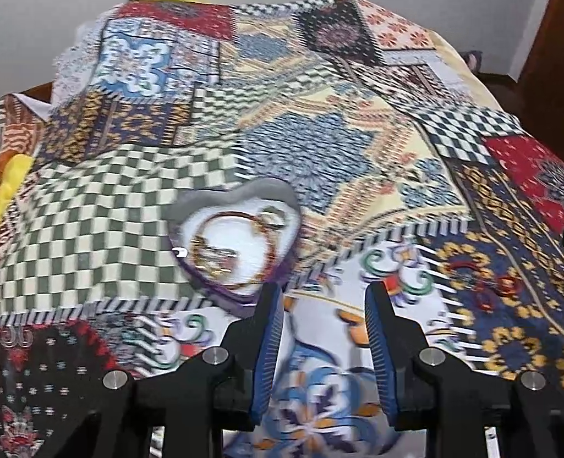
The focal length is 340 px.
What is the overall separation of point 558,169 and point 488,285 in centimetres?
24.6

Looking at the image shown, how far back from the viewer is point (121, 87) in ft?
1.37

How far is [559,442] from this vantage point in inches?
1.59

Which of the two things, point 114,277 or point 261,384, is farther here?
point 114,277

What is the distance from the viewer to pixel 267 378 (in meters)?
0.08

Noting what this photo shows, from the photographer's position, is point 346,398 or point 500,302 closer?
point 346,398

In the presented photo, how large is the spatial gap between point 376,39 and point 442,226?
1.776 feet

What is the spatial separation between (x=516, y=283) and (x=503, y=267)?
16 millimetres

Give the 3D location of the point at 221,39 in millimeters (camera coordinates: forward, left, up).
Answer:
(563, 125, 353)

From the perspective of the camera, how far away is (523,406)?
0.168 feet

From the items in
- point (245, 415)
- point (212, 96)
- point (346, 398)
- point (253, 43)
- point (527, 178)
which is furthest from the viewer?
point (253, 43)

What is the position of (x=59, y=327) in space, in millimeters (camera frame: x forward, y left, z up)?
(214, 176, -78)

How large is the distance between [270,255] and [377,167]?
125mm

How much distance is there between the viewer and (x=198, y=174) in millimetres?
304

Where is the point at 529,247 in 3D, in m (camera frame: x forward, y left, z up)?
(0.212, -0.191, -0.018)

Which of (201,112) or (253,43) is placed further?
(253,43)

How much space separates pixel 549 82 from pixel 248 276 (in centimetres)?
217.6

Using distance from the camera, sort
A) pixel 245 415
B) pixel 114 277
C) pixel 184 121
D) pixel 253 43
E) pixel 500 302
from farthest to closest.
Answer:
1. pixel 253 43
2. pixel 184 121
3. pixel 114 277
4. pixel 500 302
5. pixel 245 415

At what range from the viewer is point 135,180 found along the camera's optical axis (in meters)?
0.30

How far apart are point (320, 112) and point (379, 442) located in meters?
0.32

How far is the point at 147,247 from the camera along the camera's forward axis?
256mm

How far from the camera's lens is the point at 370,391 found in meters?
0.15

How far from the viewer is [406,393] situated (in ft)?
0.22
